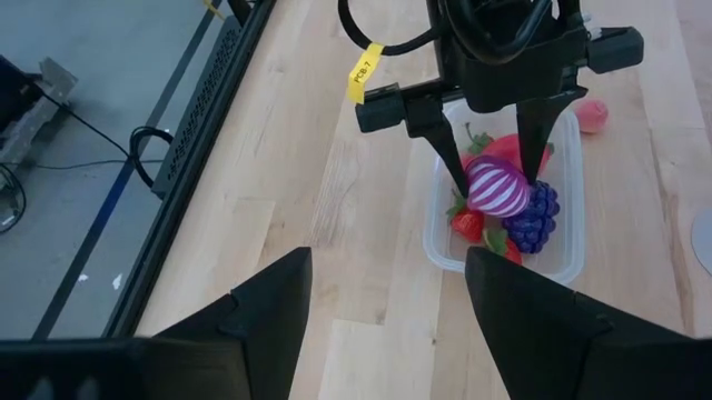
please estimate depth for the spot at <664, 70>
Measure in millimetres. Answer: 387 mm
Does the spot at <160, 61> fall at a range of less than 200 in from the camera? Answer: yes
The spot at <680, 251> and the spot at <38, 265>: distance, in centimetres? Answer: 204.0 cm
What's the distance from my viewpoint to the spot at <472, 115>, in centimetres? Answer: 36.5 cm
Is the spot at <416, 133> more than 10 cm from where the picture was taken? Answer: yes
